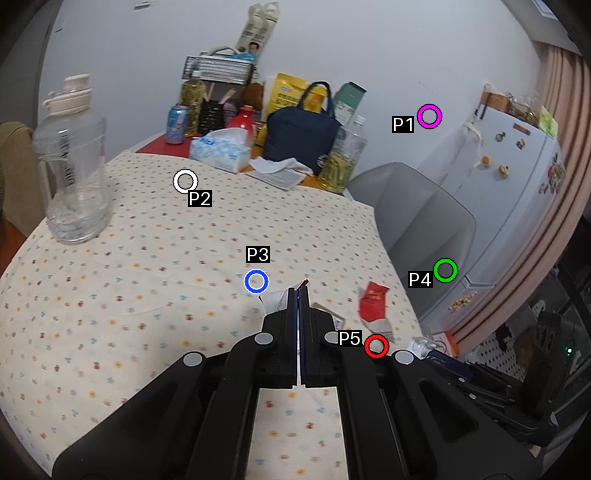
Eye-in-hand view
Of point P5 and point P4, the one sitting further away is point P4.
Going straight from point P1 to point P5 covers 1138 millimeters.
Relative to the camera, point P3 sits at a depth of 296 millimeters.
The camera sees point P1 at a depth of 893 millimeters.
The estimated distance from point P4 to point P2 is 686 millimeters.
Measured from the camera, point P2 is 427 millimeters away.
